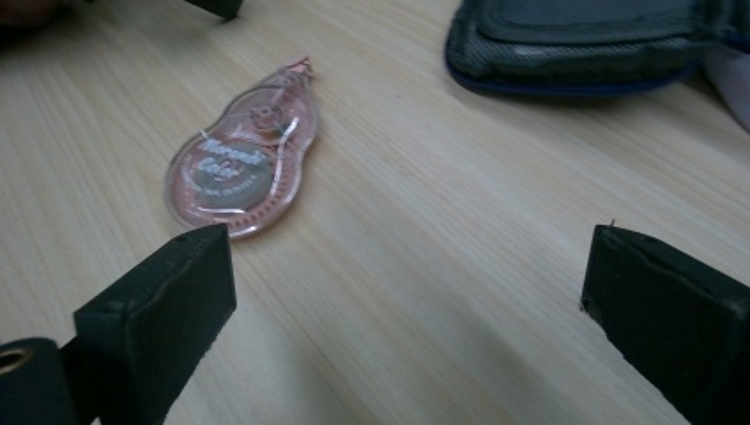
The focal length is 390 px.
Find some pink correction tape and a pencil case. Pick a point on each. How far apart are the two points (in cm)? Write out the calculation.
Pink correction tape: at (236, 167), depth ≈ 14.9 cm
Pencil case: at (528, 46), depth ≈ 16.0 cm
Gap in the image plane ≈ 12.9 cm
Depth gap = 16.0 − 14.9 = 1.1 cm
Straight-line distance = √(gap in the image plane² + depth gap²) = √(12.9² + 1.1²) = 12.9 cm
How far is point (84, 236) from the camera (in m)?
0.150
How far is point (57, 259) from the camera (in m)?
0.145
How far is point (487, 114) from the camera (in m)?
0.168
